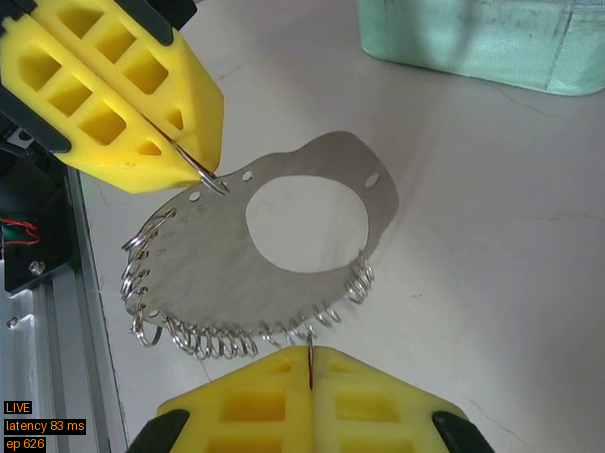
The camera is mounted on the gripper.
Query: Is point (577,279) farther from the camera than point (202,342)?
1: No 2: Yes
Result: 1
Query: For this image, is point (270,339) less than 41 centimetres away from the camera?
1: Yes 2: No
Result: 1
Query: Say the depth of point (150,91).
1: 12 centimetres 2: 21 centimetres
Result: 1
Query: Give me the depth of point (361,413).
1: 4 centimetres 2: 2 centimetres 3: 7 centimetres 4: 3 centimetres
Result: 3
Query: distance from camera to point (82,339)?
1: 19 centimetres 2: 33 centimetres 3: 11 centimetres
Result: 2
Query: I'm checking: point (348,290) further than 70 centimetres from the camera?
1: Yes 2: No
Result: 2
